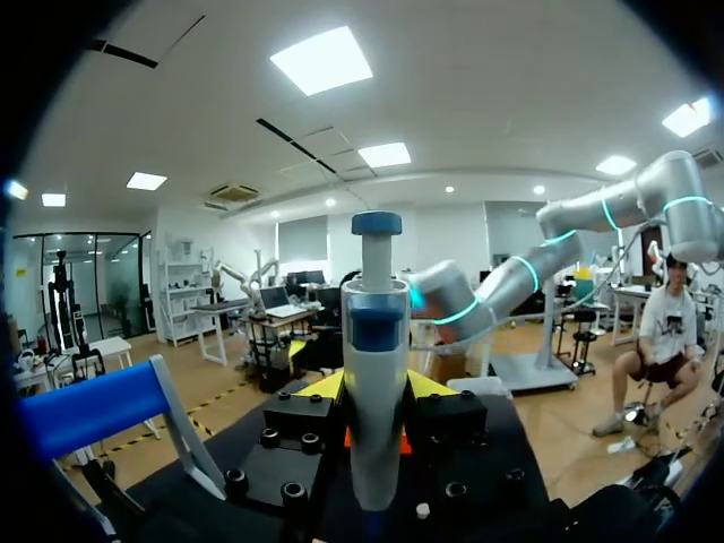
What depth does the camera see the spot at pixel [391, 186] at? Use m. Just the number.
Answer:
3.88
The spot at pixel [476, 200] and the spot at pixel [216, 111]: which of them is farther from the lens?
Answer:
spot at pixel [476, 200]
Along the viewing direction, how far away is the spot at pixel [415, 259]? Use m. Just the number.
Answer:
5.15
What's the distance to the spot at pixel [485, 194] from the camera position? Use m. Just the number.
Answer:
4.21
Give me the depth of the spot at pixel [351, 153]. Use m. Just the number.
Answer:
2.78
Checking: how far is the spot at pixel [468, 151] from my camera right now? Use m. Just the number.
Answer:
2.68
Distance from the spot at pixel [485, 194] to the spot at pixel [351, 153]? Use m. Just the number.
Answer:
2.92
